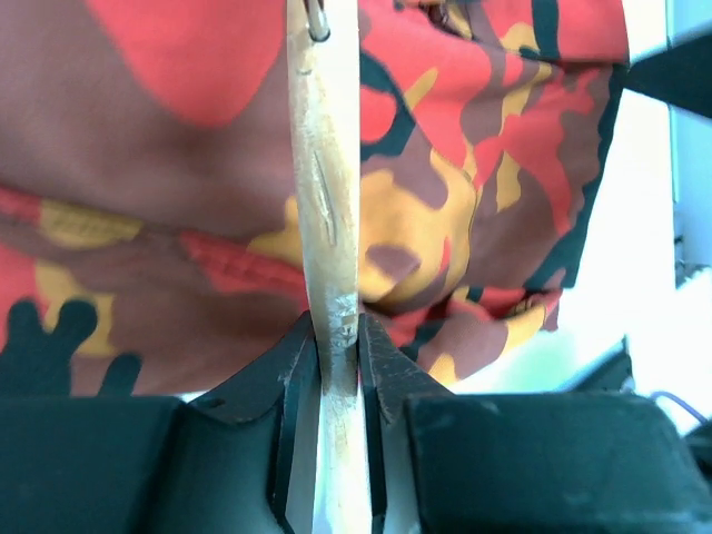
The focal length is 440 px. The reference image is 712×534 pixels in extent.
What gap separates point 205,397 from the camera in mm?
77

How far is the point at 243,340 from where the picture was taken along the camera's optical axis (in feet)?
0.622

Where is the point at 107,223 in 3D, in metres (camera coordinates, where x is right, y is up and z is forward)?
(-0.089, 0.018, 0.153)

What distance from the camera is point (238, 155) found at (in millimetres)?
166

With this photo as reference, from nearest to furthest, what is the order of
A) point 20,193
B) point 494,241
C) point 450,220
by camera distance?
point 20,193, point 450,220, point 494,241

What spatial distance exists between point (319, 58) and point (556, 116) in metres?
0.224

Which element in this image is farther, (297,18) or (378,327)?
(378,327)

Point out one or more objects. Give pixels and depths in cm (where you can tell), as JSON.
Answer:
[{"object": "hanger", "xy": [330, 223]}, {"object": "trousers", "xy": [501, 167], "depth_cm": 25.8}]

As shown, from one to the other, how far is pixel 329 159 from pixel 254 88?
3.63 inches

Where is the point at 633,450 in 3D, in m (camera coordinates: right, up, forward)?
(0.020, -0.013, 0.031)

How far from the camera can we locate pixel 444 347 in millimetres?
232

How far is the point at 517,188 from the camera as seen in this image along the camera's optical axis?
0.264 meters

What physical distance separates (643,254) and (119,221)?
44.2 cm

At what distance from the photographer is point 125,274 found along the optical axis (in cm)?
16.3

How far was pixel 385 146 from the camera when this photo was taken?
198 millimetres

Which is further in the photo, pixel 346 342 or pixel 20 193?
pixel 20 193

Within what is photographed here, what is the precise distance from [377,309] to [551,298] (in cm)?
12.1

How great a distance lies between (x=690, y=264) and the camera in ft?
1.651
